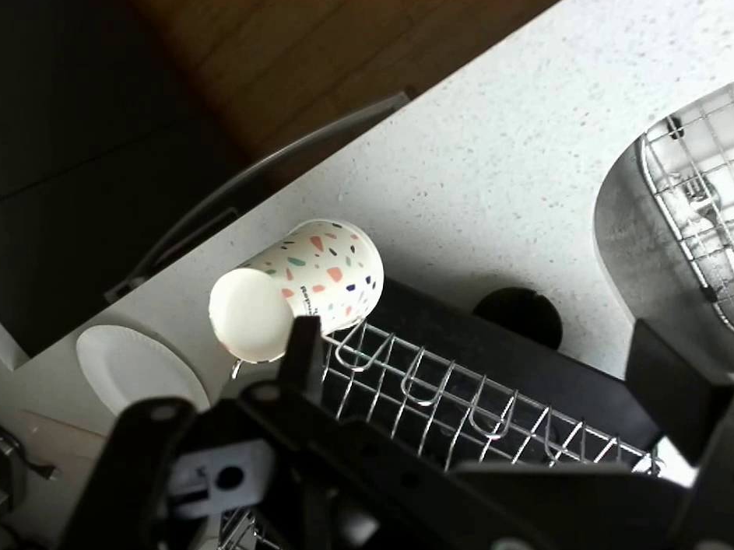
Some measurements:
[INFO] the surface at (651, 294) depth value: 52.3 cm.
[INFO] additional distance the pale speckled table @ (487, 190) beyond the surface at (309, 355): 32.0 cm.
[INFO] the coffee cup @ (304, 278) depth (from camera): 35.9 cm.
[INFO] nearer item, the surface at (463, 325) vs the surface at (356, 57): The surface at (463, 325).
[INFO] farther from viewpoint the surface at (606, 22) vs the surface at (527, 271): The surface at (527, 271).
[INFO] the surface at (371, 132) depth: 46.9 cm.
[INFO] dist the coffee cup @ (304, 278) to the surface at (527, 271): 20.8 cm.
